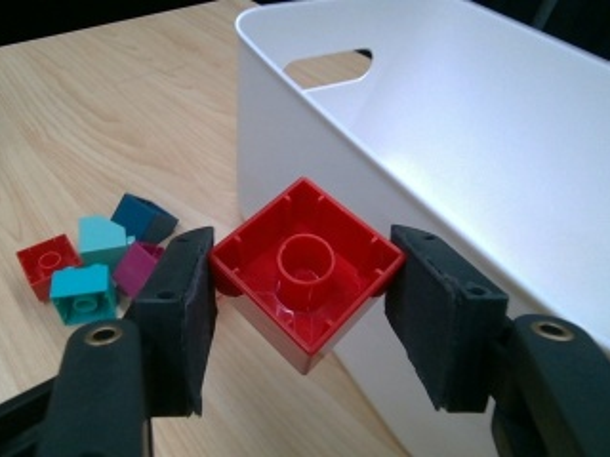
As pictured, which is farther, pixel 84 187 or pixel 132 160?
pixel 132 160

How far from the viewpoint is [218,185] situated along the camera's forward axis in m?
0.350

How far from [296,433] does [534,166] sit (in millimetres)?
231

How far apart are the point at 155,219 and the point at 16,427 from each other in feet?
0.771

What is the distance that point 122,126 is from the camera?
15.25 inches

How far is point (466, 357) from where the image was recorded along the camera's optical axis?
0.248ft

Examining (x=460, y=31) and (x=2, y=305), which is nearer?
(x=2, y=305)

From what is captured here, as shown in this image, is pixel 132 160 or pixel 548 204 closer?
pixel 548 204

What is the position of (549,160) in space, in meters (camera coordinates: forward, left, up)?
(0.285, -0.159, 0.044)

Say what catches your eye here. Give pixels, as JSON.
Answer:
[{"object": "red brick", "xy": [304, 273]}]

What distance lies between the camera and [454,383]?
7.7 cm

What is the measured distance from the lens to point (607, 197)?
264 mm

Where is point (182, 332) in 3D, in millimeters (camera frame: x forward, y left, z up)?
(69, 21, -18)

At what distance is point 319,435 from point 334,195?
13.3 cm

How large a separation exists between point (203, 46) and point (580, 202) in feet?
1.484

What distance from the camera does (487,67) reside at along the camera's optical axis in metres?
0.298

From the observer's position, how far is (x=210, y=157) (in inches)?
14.77

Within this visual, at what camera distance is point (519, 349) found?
67 mm
